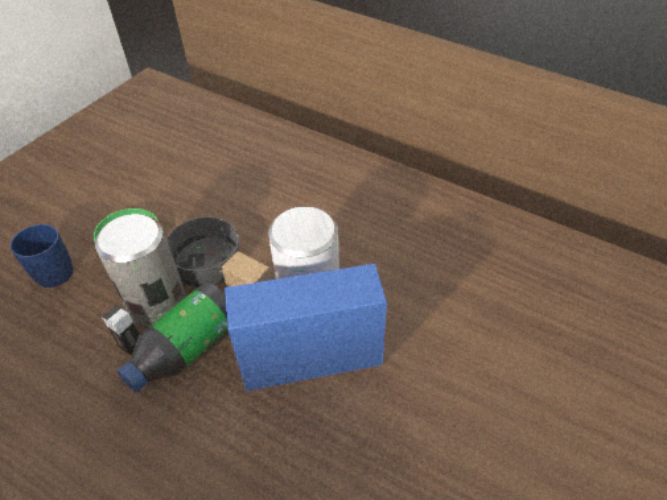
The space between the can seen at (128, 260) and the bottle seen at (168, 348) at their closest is 0.011 m.
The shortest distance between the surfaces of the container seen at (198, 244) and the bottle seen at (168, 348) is 0.023 m.
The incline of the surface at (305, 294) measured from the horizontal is 0 degrees.
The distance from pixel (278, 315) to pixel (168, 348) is 0.135 m.
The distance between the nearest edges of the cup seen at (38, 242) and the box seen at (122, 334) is 0.121 m.
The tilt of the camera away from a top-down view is 41 degrees.
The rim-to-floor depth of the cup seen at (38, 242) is 0.058 m.
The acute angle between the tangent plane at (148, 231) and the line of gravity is 90 degrees.
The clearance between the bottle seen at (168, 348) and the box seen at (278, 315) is 0.022 m.
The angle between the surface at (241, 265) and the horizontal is 0 degrees.
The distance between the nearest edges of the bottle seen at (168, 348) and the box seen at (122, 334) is 0.015 m.
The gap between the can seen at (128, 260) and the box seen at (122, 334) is 0.013 m.
